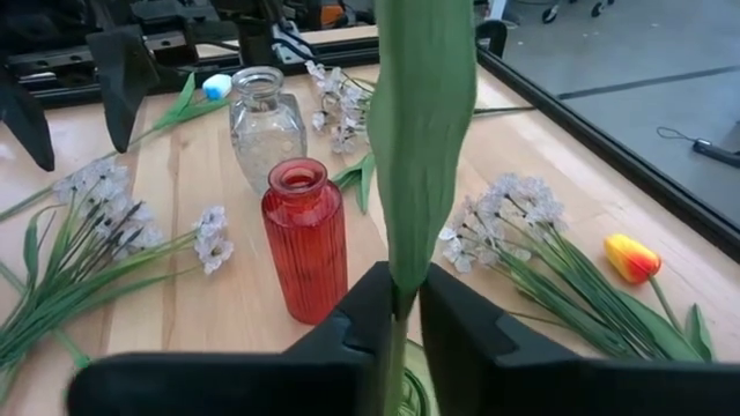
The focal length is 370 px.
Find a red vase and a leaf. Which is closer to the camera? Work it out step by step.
Red vase: at (302, 200), depth ≈ 22.0 cm
Leaf: at (697, 333), depth ≈ 27.8 cm
Depths: 22.0 < 27.8
Closer: red vase
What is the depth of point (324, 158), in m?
0.444
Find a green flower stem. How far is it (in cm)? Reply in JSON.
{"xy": [653, 282], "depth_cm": 30.5}
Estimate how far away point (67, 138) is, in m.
0.472
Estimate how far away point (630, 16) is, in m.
3.330
